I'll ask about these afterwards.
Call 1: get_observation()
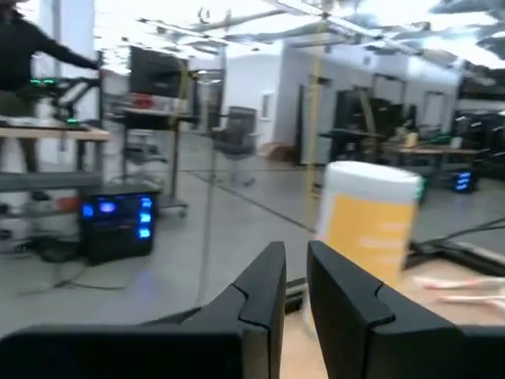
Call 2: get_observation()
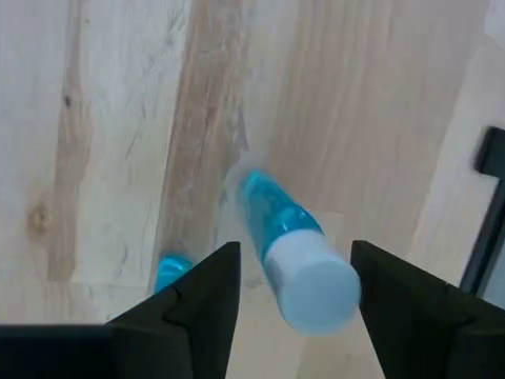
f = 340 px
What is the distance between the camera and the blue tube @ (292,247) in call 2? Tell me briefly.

The blue tube @ (292,247) in call 2 sits about 0.09 m away.

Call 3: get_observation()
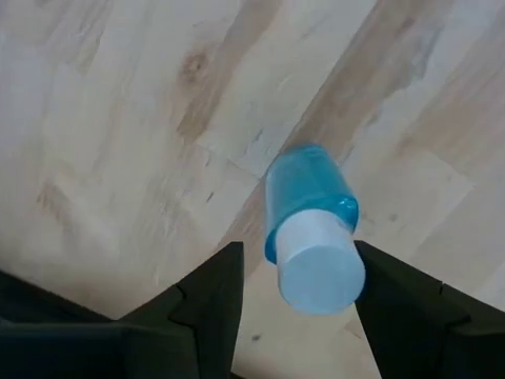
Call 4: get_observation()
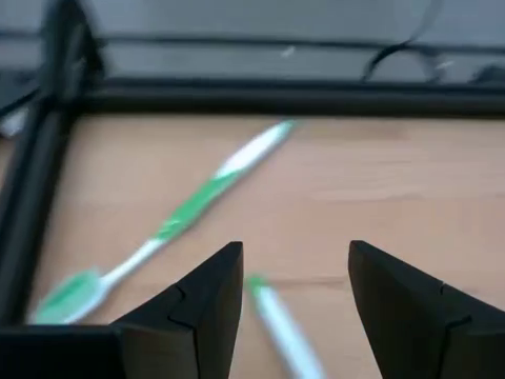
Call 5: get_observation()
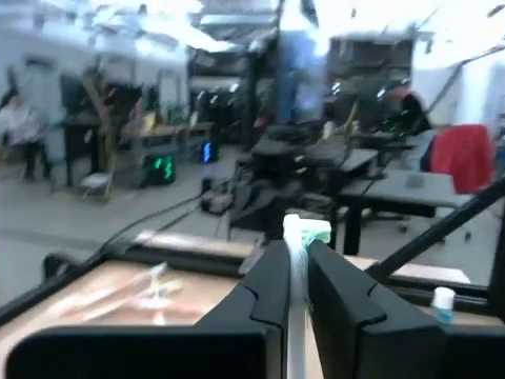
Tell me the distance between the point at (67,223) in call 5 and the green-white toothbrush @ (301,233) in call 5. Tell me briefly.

About 3.79 m, straight-line.

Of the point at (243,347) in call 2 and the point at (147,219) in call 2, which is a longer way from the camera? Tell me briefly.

the point at (243,347) in call 2

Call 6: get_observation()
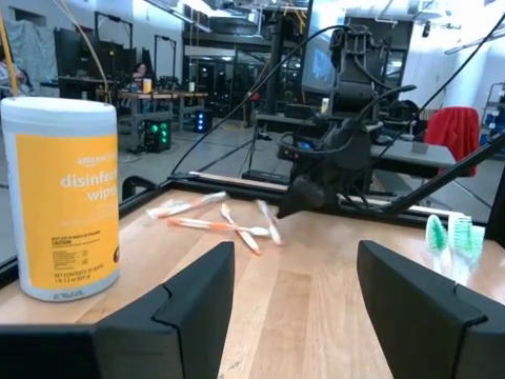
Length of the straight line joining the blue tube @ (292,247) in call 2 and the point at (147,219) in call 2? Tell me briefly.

About 0.10 m, straight-line.

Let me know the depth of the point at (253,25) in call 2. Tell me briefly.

0.16 m, roughly.

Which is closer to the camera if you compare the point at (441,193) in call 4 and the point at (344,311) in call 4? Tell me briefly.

Going with the point at (344,311) in call 4.

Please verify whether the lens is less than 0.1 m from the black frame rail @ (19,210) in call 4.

no

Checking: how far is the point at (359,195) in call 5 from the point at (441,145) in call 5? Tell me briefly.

Approximately 2.09 m.

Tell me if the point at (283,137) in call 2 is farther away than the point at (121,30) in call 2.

yes

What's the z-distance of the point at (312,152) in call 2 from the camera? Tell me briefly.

0.18 m, roughly.

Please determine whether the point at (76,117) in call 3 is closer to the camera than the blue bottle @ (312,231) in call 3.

no

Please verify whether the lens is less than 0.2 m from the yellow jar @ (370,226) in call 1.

no

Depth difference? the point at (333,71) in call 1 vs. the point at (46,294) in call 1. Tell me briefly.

The point at (333,71) in call 1 sits 3.79 m further back.

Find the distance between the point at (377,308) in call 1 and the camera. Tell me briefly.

0.06 m or so.

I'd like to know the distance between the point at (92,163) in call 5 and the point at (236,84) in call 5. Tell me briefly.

It comes to 2.38 m.

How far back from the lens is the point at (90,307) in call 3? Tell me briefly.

0.22 m from the camera.

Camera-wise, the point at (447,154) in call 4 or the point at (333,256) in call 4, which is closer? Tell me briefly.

The point at (333,256) in call 4 is nearer the lens.

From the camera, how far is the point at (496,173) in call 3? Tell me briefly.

0.17 m, roughly.

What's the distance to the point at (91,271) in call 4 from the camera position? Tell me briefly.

0.18 m from the camera.

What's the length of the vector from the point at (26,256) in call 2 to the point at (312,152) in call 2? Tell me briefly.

I'd say 0.15 m.

